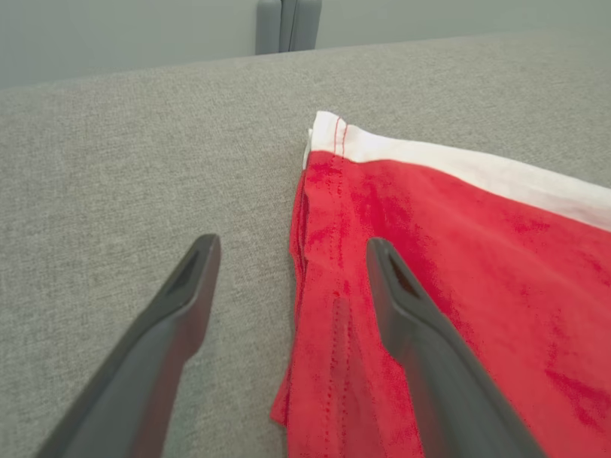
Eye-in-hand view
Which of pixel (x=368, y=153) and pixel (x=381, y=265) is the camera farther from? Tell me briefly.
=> Of the pair pixel (x=368, y=153) and pixel (x=381, y=265), the one farther out is pixel (x=368, y=153).
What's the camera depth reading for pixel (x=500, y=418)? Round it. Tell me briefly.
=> The camera sees pixel (x=500, y=418) at a depth of 6 cm.
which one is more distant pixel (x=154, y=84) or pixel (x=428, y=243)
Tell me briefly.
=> Of pixel (x=154, y=84) and pixel (x=428, y=243), the one sitting further away is pixel (x=154, y=84).
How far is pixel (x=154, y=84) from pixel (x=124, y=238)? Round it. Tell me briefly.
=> The distance separating pixel (x=154, y=84) and pixel (x=124, y=238) is roughly 11 cm.
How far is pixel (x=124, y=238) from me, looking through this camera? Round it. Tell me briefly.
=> Relative to the camera, pixel (x=124, y=238) sits at a depth of 15 cm.
